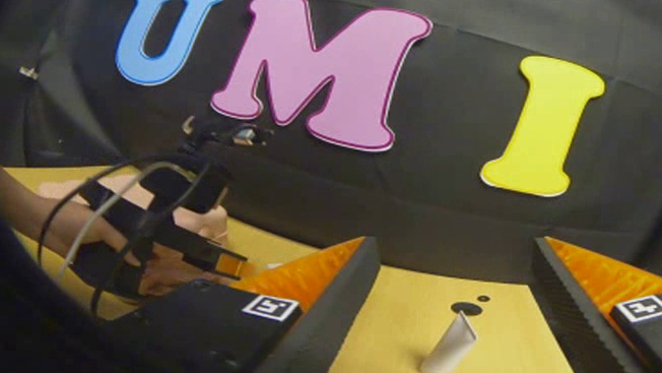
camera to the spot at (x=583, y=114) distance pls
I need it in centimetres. 38.4 cm, roughly.
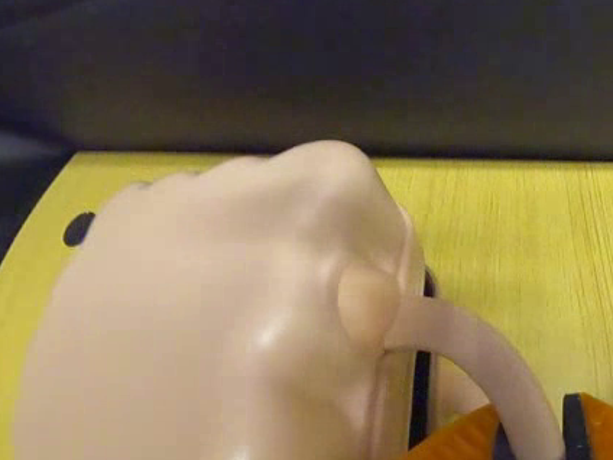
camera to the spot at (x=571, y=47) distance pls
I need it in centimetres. 23.7 cm, roughly.
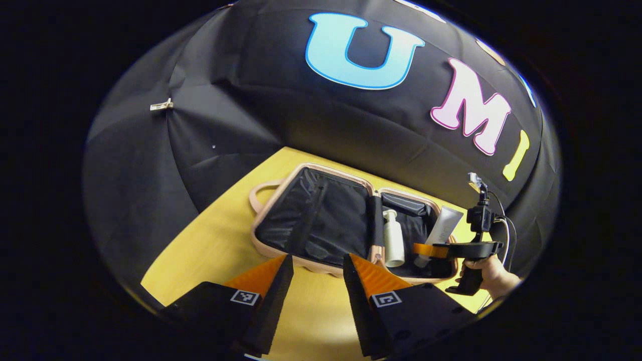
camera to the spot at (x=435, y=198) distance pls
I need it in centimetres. 58.4 cm, roughly.
